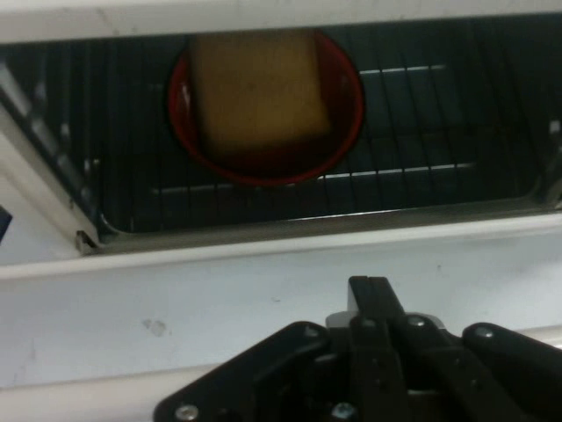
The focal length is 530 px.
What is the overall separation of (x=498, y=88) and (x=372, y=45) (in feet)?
0.43

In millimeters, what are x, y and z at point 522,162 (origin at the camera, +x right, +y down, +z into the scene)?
(210, -42, 468)

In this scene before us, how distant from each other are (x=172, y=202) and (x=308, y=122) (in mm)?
138

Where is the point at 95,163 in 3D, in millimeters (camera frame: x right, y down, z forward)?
(-145, -37, 416)

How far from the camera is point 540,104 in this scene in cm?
44.1

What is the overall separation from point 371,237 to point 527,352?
335 mm

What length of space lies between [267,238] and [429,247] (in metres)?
0.15

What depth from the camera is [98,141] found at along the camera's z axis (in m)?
0.43

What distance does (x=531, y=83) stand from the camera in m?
0.45

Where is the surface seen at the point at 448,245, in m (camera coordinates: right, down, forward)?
(0.151, 0.032, 0.485)

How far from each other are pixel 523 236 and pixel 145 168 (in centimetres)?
34.9

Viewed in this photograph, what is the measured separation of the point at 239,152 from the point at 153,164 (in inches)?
3.61

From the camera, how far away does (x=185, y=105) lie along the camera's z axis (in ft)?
1.41

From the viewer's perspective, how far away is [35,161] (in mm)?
297

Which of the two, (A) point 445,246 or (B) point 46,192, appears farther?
(A) point 445,246

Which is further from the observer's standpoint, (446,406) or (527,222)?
(527,222)

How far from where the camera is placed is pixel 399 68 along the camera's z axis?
1.753 ft

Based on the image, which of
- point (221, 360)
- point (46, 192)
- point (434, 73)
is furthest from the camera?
point (434, 73)

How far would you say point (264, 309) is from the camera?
1.494ft

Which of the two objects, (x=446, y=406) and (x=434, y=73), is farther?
(x=434, y=73)

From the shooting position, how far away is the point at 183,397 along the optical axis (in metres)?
0.11

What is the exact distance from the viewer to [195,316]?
0.45 meters

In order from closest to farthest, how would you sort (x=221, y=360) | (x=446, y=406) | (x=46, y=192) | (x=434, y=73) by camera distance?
(x=446, y=406), (x=46, y=192), (x=221, y=360), (x=434, y=73)
